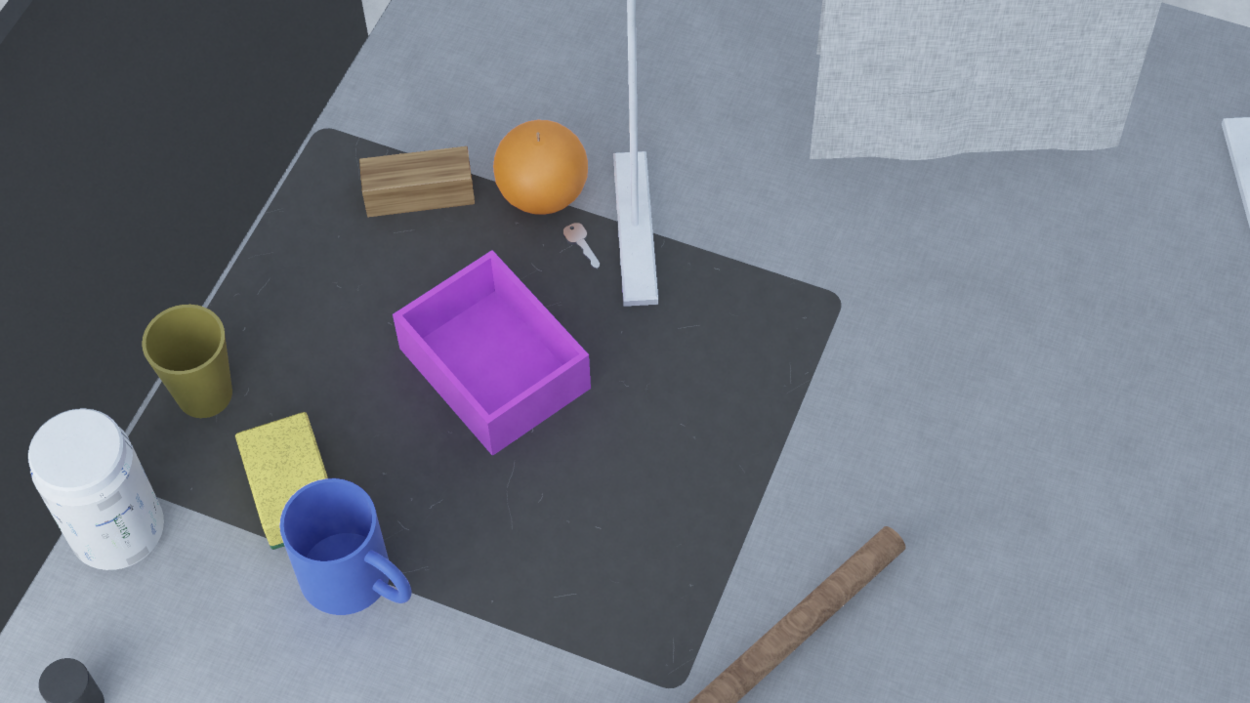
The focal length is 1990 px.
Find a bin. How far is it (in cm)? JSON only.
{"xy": [492, 351], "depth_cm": 169.9}
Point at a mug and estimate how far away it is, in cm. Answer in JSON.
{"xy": [334, 534], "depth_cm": 160.9}
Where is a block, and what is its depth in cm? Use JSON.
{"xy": [416, 181], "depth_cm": 174.9}
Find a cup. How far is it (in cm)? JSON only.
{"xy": [187, 350], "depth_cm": 166.6}
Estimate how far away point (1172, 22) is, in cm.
188.3
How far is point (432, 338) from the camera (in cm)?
170.7
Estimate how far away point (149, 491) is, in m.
1.571
